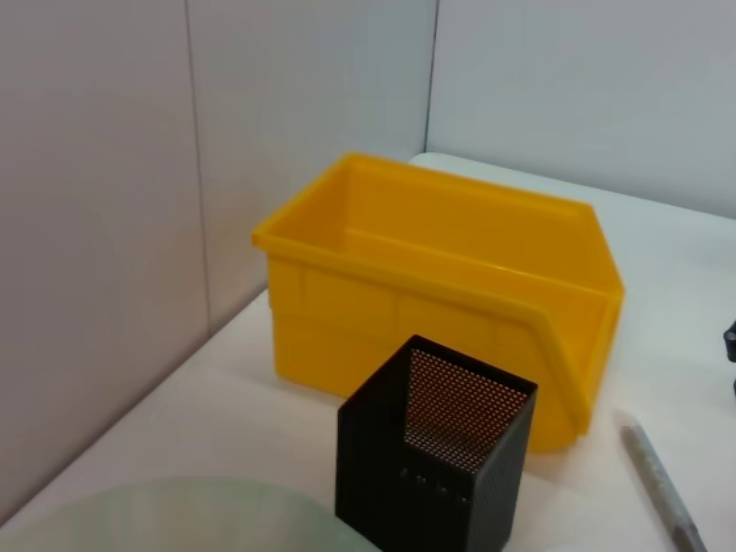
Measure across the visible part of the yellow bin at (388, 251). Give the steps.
Actual span ~ 23.5 cm
Edge pixels: (253, 240), (610, 341)
Apparent span = sqrt((610 - 253)**2 + (341 - 240)**2) = 371 px
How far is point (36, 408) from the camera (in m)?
0.437
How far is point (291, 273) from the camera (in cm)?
48.2
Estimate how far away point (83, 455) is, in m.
0.475
